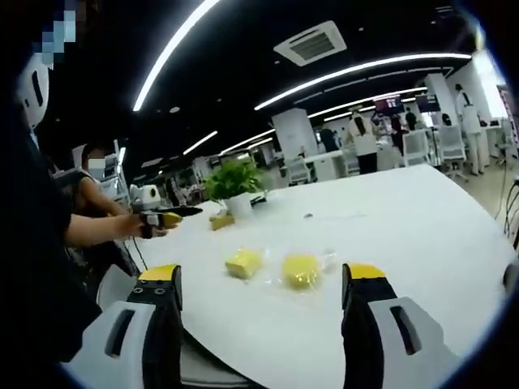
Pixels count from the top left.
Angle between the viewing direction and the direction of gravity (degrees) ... 80
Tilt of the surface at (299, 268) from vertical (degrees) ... 81
